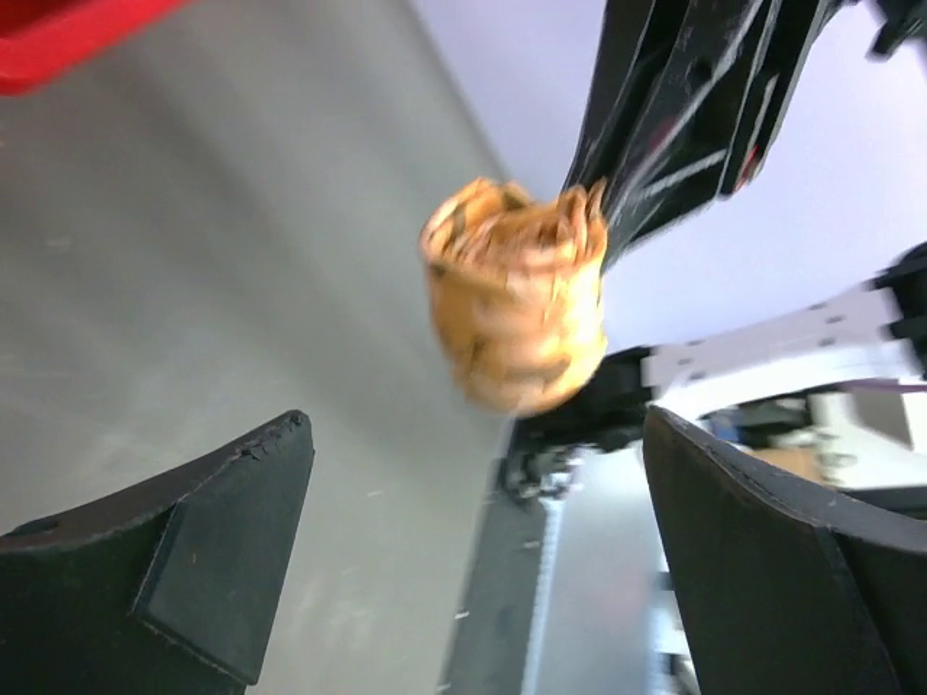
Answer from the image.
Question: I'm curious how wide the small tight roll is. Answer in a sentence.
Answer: I'd say 0.052 m.

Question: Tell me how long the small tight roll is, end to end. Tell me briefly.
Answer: Looks like 0.079 m.

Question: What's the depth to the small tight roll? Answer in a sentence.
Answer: It's roughly 0.169 m from the lens.

